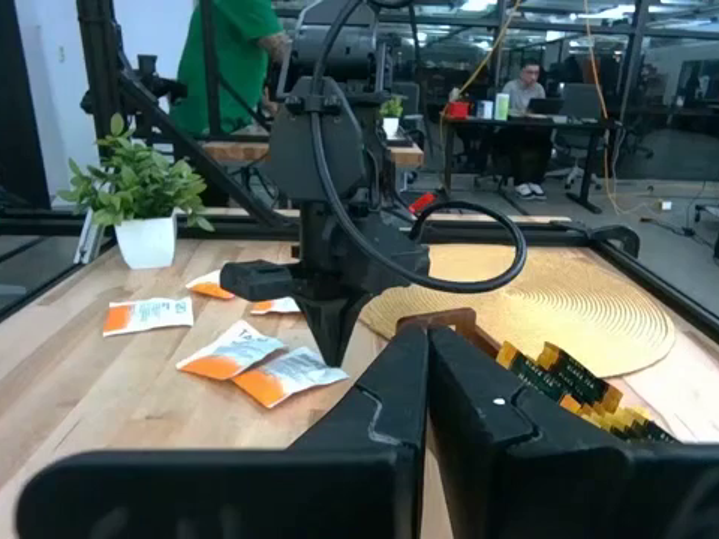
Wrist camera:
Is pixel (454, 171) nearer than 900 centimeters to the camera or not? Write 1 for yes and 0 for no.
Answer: 1
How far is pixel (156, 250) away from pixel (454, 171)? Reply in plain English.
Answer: The direct distance between pixel (156, 250) and pixel (454, 171) works out to 3.637 meters.
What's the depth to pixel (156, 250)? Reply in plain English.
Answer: The distance between the lens and pixel (156, 250) is 0.593 meters.
